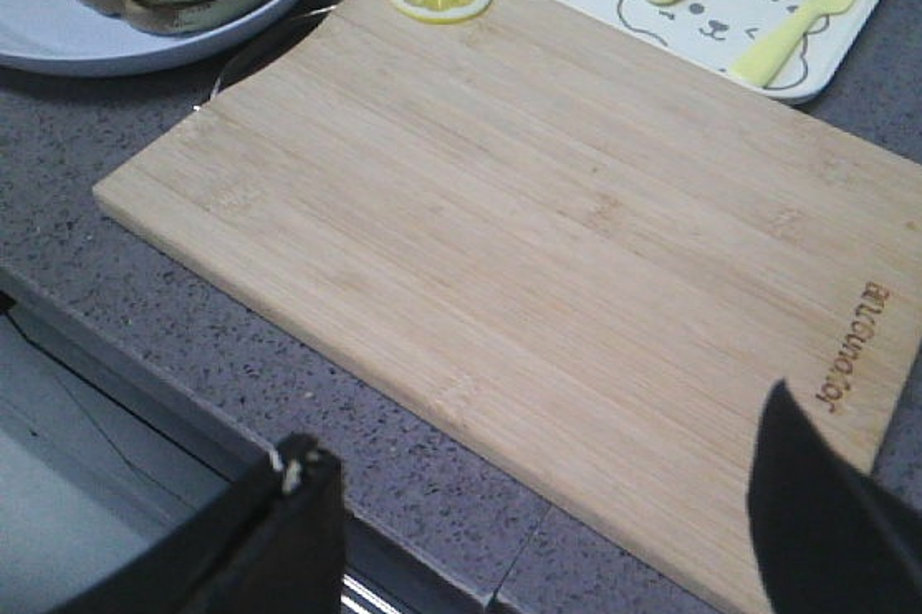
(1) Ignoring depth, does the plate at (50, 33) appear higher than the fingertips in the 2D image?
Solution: yes
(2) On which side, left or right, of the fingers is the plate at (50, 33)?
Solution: left
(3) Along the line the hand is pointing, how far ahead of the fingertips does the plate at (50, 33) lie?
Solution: 34.6 cm
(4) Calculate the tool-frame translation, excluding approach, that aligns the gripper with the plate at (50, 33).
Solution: 25.4 cm to the left; 3.3 cm up
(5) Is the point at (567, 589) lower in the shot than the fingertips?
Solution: yes
